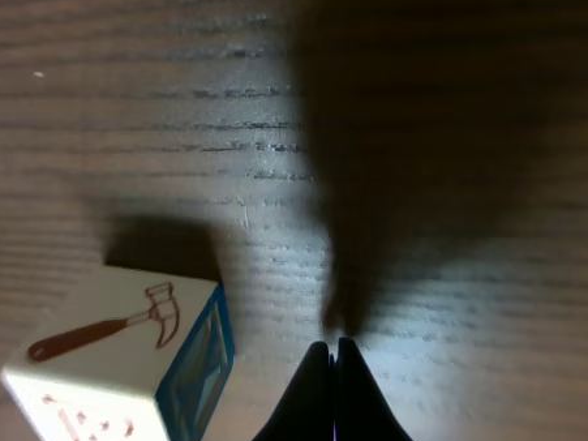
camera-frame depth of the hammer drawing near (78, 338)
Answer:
8.4 centimeters.
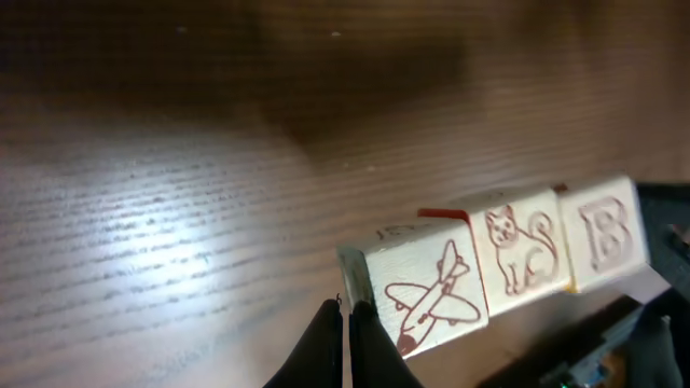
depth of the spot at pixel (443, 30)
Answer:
14.8 centimeters.
